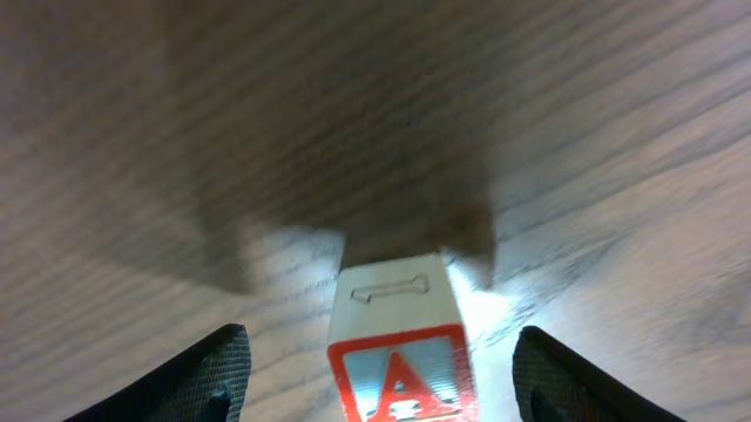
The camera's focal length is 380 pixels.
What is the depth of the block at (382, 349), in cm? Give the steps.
Physical size: about 2.9 cm
Edge pixels: (330, 360), (463, 334)
Size in pixels = sqrt((463 - 330)^2 + (360 - 334)^2) = 136 px
Depth = focal length * physical size / size in pixels = 380 * 2.9 / 136 = 8.1 cm
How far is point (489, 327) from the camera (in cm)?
11.4
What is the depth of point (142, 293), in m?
0.109
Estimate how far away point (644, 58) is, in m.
0.087
